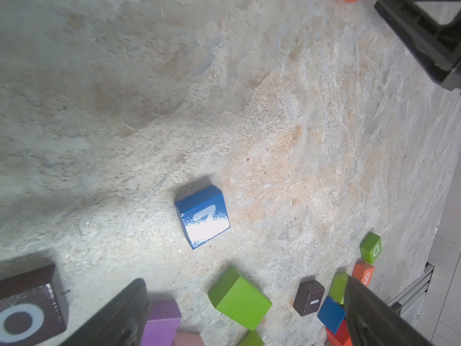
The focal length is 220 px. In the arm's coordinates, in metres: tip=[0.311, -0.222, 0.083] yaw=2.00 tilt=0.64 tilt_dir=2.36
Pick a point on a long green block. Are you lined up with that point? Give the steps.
Long green block: at (334, 295)
Going straight down, the gripper lands at: (198, 227)
Error right in the image ≈ 0.181 m
Error up in the image ≈ -0.157 m
Image right, in the arm's axes = (cos(yaw), sin(yaw)) = (cos(2.00), sin(2.00)) = (-0.416, 0.909)
Image up, in the arm's axes = (-sin(yaw), cos(yaw)) = (-0.909, -0.416)
Move = error right · image right + error up · image up = 0.181 · (-0.416, 0.909) + (-0.157) · (-0.909, -0.416) = (0.067, 0.230) m
New position = tip + move = (0.311, -0.222) + (0.067, 0.230) = (0.378, 0.008) m
Distance to move = √(0.067² + 0.230²) = 0.240 m
Lined up (within 0.02 m)? 0.240 ≥ 0.02, so no
